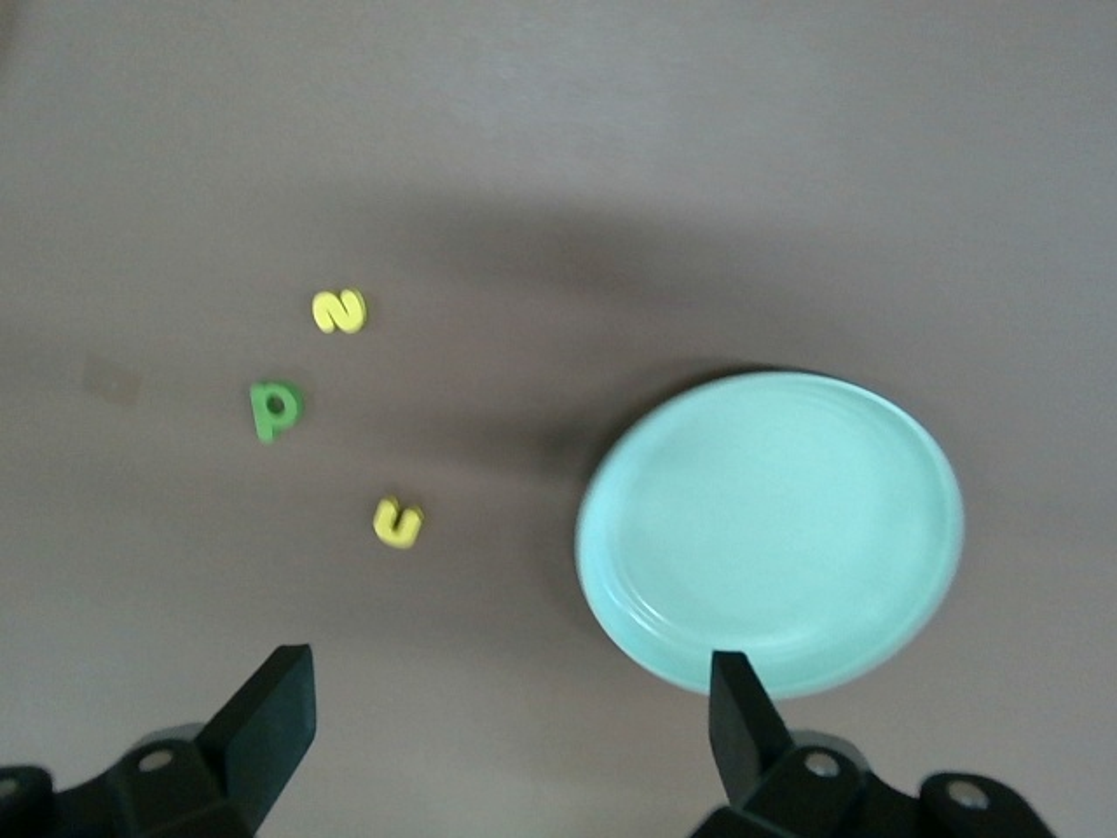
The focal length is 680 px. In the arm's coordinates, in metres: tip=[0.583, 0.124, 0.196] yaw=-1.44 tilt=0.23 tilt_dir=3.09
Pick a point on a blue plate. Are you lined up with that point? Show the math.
Blue plate: pixel (774, 519)
Spot straight below the gripper: (554, 406)
Offset right in the picture ≈ 0.118 m
Offset up in the picture ≈ -0.063 m
Picture right, in the arm's axes = (cos(yaw), sin(yaw)) = (cos(-1.44), sin(-1.44)) = (0.130, -0.991)
Picture up, in the arm's axes = (-sin(yaw), cos(yaw)) = (0.991, 0.130)
Move = offset right × picture right + offset up × picture up = 0.118 × (0.130, -0.991) + (-0.063) × (0.991, 0.130) = (-0.047, -0.125) m
Target = tip + move = (0.583, 0.124) + (-0.047, -0.125) = (0.536, -0.001) m
Distance to move = √((-0.047)² + (-0.125)²) = 0.134 m
Lined up (within 0.02 m)? 0.134 ≥ 0.02, so no
